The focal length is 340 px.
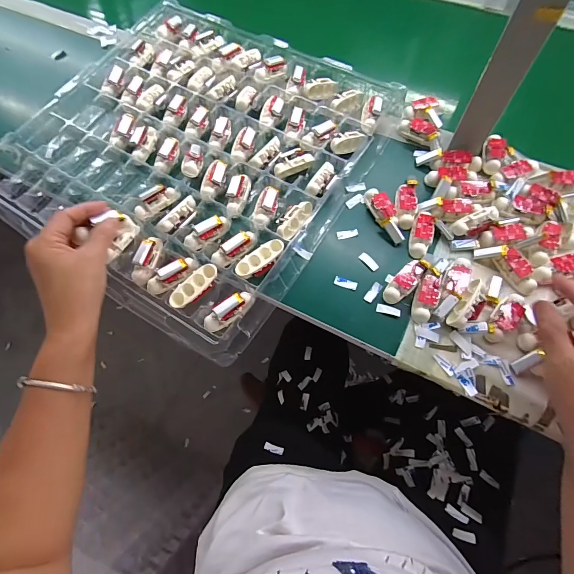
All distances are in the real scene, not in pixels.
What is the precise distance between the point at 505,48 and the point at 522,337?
299 millimetres

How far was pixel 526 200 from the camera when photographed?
16.63 inches

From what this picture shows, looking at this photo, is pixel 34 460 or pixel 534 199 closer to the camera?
pixel 34 460

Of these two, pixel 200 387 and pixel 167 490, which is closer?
pixel 167 490

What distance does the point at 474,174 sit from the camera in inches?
17.64

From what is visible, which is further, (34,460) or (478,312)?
(478,312)

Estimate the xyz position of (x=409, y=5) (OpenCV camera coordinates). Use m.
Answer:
(0.695, -1.599, 1.930)

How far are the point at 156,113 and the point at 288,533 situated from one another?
1.909 feet

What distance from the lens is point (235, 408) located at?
3.472 feet

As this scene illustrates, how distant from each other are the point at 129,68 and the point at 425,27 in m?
2.104

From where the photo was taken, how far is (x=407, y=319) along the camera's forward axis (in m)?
0.393

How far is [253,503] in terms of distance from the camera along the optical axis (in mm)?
398

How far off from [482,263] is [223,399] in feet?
2.887

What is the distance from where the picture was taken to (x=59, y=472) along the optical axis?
0.294 metres

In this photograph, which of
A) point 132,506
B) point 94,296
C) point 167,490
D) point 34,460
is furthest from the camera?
point 167,490

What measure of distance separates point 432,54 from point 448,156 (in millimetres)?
2087

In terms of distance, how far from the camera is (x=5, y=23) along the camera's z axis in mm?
1183

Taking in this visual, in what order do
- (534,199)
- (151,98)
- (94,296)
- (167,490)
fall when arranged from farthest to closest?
(167,490) > (151,98) > (534,199) > (94,296)

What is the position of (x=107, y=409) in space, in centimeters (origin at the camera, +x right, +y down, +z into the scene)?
(-56.5, 38.5, 106.9)

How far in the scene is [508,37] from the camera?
1.101 feet

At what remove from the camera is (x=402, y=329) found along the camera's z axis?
0.391 meters

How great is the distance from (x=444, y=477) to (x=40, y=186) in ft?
2.279

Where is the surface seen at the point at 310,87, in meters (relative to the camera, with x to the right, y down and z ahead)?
(0.034, -0.288, 0.491)
